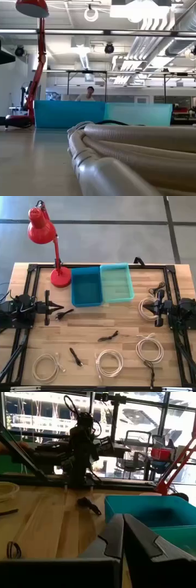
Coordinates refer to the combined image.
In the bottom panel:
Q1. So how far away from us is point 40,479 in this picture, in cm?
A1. approximately 76.4 cm

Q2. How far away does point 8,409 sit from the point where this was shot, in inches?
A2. approximately 125.6 in

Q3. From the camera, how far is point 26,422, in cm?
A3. approximately 328.9 cm

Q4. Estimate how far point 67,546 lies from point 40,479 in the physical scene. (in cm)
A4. approximately 44.4 cm

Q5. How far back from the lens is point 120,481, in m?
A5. approximately 0.870 m

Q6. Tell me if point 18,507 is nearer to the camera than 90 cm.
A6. yes

